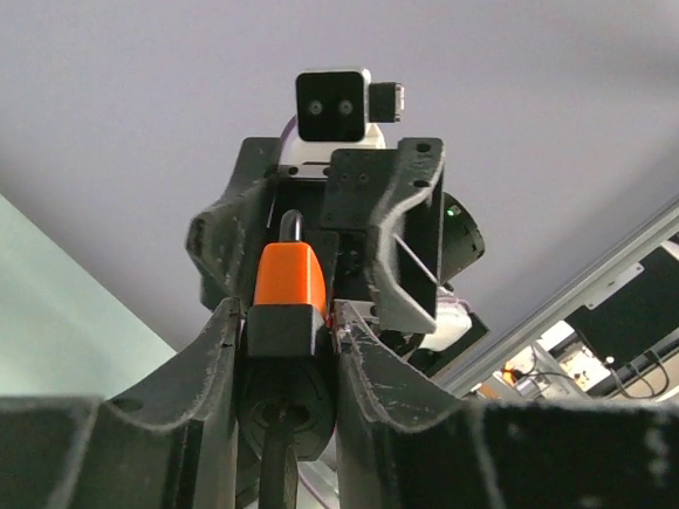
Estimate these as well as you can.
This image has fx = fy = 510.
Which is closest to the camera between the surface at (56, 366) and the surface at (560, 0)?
surface at (56, 366)

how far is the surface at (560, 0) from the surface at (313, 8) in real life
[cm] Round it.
34

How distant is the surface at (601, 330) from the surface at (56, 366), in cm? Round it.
87

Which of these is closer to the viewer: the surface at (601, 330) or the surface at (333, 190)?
surface at (333, 190)

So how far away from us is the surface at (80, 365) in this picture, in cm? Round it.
63

